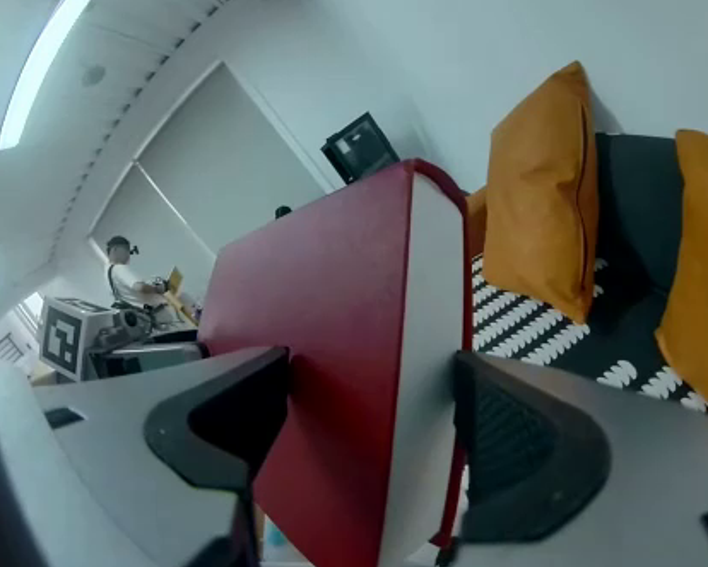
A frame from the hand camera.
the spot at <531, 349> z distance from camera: 0.49 meters
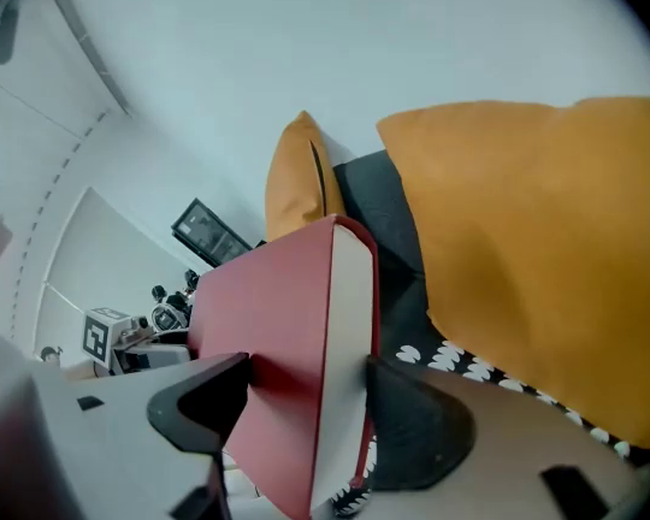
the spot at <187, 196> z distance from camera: 1.80 meters
